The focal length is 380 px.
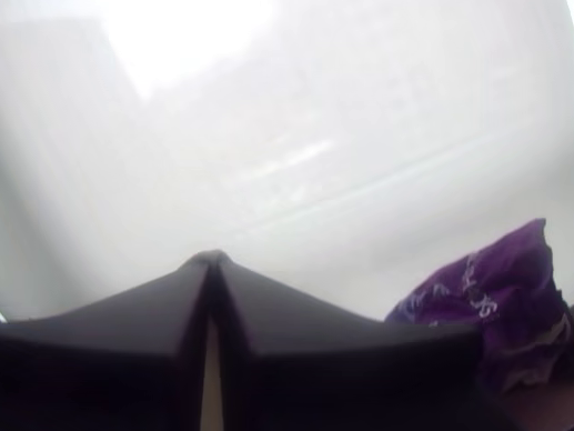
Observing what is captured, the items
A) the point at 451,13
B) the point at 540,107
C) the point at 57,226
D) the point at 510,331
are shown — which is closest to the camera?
the point at 510,331

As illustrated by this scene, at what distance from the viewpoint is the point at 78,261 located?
34.07 inches

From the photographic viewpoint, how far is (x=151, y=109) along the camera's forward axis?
67.0 cm

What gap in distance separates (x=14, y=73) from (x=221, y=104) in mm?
480

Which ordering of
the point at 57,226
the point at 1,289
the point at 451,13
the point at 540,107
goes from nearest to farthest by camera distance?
1. the point at 451,13
2. the point at 540,107
3. the point at 57,226
4. the point at 1,289

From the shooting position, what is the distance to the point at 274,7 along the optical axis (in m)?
0.574

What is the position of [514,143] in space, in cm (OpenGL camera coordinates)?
(47.1, 12.6, -66.9)

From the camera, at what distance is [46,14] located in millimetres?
570

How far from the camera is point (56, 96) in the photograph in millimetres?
658

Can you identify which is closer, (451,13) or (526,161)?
(451,13)

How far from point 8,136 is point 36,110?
0.121 metres

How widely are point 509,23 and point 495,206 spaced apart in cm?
36.6

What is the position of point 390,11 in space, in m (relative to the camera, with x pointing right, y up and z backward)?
(0.190, 0.336, -0.569)

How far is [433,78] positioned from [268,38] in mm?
305

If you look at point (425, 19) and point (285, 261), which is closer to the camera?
point (425, 19)

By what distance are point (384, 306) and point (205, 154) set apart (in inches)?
20.71

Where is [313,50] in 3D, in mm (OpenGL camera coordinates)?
(53, 278, -610)

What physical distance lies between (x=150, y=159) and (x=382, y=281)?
22.09 inches

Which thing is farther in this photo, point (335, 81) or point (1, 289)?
point (1, 289)

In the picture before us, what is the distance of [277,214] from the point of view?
765 mm

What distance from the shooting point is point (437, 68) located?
612mm

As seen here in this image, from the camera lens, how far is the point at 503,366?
455mm

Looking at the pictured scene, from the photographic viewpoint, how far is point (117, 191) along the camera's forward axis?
76.0cm
